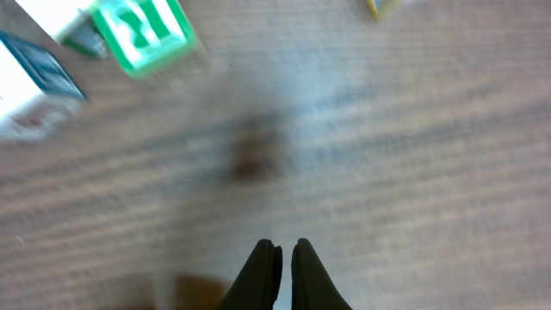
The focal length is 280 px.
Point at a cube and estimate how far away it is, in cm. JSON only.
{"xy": [43, 98], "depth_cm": 10.6}
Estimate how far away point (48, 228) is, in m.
0.135
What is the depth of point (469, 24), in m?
0.138
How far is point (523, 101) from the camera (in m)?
0.142
